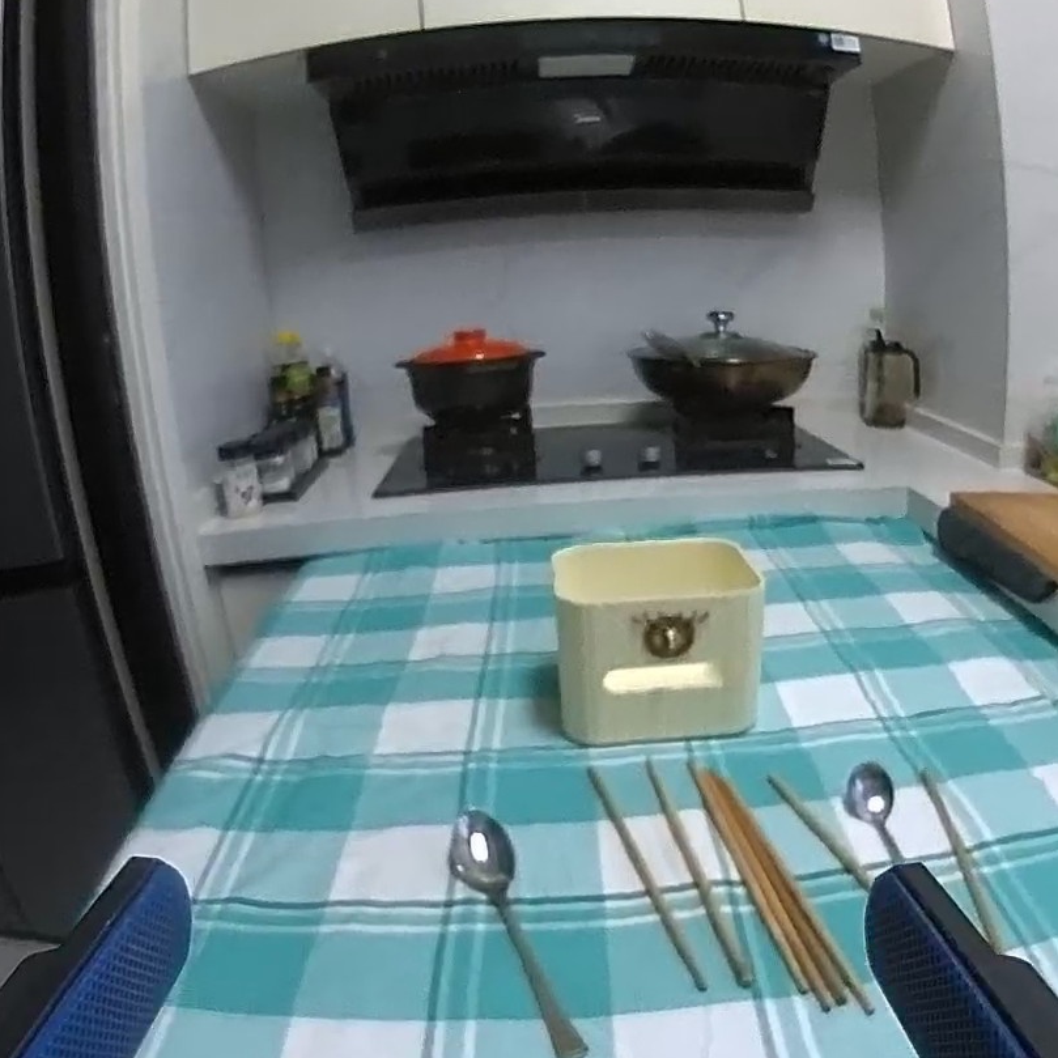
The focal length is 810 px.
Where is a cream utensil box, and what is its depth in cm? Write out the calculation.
Position in the image: (657, 619)
Edges: (559, 646), (761, 634)
Size in the image = √((761 − 559)² + (646 − 634)²) = 202 px
Real size ≈ 15.5 cm
Depth = focal length × real size / size in the image = 810 × 15.5 / 202 = 62.2 cm
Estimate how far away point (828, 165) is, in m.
1.353
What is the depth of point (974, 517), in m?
0.865
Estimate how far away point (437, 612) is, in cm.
89.8
